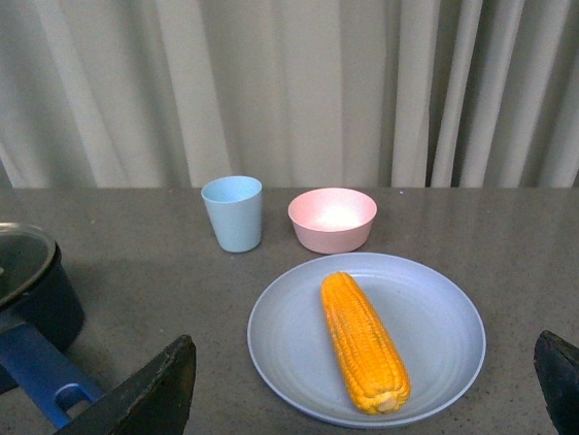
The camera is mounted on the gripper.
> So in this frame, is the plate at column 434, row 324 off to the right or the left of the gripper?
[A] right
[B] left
[A]
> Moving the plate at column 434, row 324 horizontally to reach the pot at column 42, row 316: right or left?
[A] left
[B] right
[A]
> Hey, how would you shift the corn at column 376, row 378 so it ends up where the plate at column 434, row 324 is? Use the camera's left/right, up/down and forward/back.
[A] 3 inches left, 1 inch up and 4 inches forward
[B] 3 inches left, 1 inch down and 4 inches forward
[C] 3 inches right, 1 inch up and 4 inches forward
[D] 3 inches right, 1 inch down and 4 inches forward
[C]
